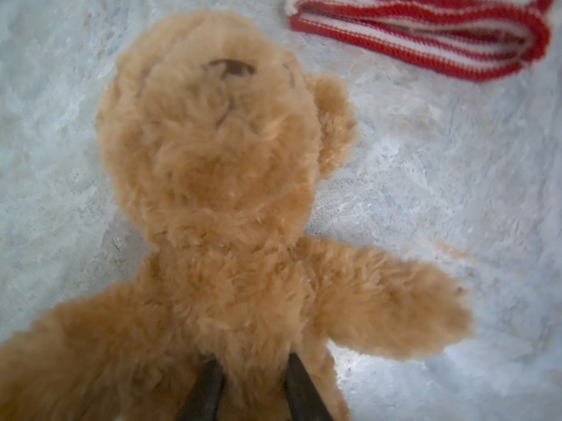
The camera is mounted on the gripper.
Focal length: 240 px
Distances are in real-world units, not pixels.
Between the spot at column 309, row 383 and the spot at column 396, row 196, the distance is 0.139m.
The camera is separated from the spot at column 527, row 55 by 0.182m.
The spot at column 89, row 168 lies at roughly 0.161m from the camera.
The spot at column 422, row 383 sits 0.151m from the camera.
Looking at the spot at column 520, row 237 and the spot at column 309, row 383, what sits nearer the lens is the spot at column 309, row 383.
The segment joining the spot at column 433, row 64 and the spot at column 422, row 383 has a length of 0.206m.
